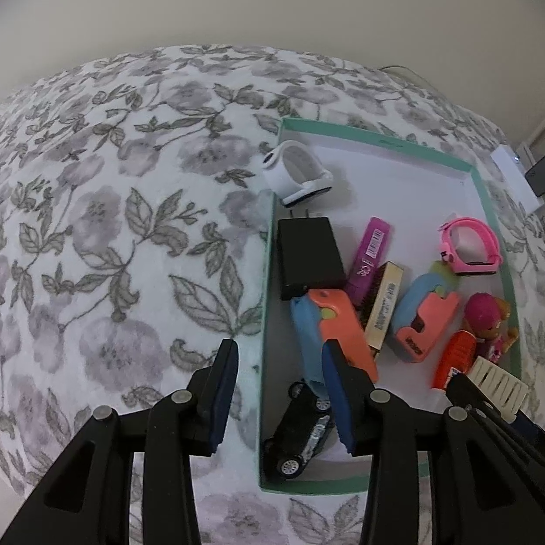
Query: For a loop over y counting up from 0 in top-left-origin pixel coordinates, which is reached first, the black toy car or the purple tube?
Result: The purple tube
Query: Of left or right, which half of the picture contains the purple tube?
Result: Right
